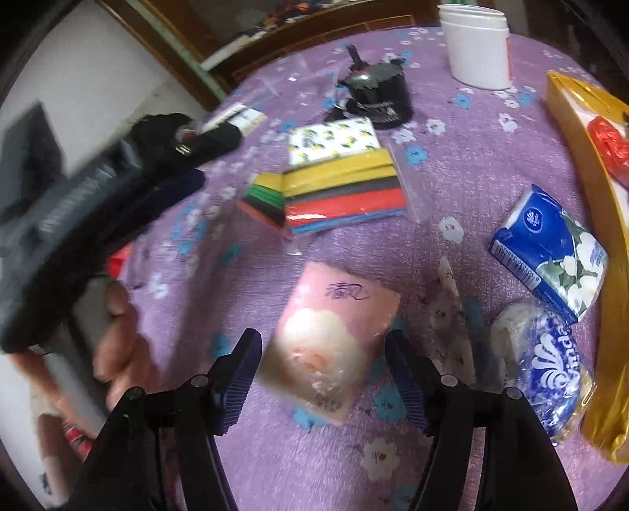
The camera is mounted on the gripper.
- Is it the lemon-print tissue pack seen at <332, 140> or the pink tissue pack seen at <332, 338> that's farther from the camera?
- The lemon-print tissue pack.
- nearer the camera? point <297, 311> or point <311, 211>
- Point <297, 311>.
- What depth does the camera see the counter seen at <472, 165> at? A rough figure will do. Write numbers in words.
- One hundred forty-four millimetres.
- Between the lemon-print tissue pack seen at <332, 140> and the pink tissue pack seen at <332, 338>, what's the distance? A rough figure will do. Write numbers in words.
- One hundred forty-six millimetres.
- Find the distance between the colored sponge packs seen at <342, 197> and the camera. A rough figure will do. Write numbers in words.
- One hundred fifty-one millimetres.
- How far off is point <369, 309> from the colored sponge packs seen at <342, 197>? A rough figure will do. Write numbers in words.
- Seventy-five millimetres.
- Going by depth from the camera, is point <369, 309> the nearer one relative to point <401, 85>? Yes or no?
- Yes.
